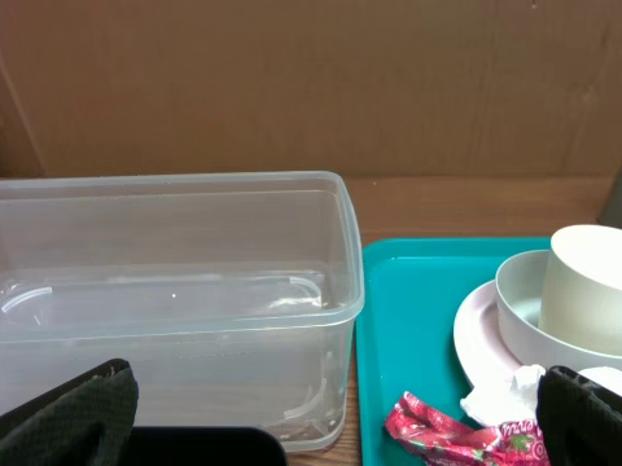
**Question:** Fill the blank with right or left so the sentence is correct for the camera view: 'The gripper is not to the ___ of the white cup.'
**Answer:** right

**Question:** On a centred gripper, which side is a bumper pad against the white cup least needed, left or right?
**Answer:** left

